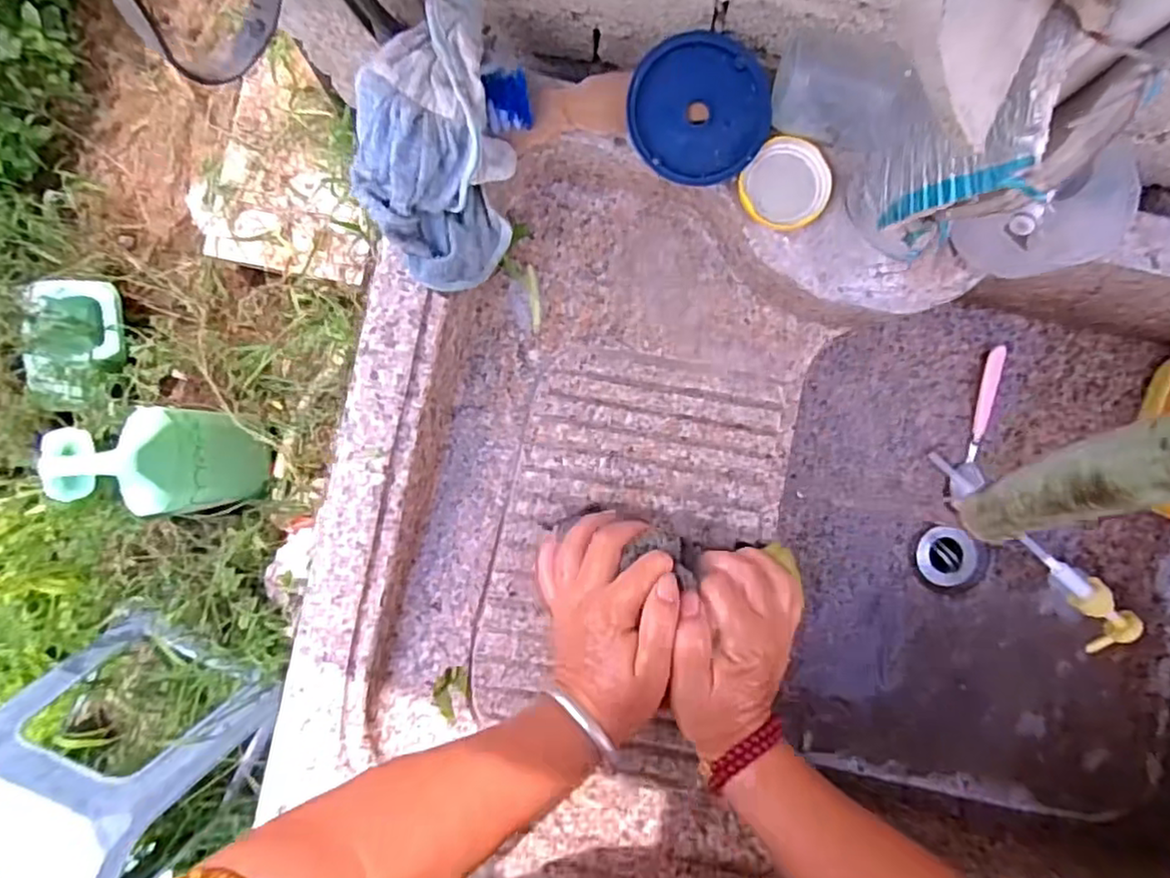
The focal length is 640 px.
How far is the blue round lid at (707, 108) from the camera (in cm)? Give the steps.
Endpoints: (700, 30), (700, 187)
Physical size ≈ 10.1 cm
Size in the image = 187 − 30 = 157 px
Distance from the camera = focal length × physical size / size in the image = 640 × 10.1 / 157 = 41.2 cm
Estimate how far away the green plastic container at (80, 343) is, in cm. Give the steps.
Endpoints: (74, 279), (74, 409)
Physical size ≈ 23.0 cm
Size in the image = 409 − 279 = 130 px
Distance from the camera = focal length × physical size / size in the image = 640 × 23.0 / 130 = 113.2 cm
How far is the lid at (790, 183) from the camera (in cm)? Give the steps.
Endpoints: (736, 183), (833, 183)
Physical size ≈ 6.3 cm
Size in the image = 833 − 736 = 97 px
Distance from the camera = focal length × physical size / size in the image = 640 × 6.3 / 97 = 41.6 cm
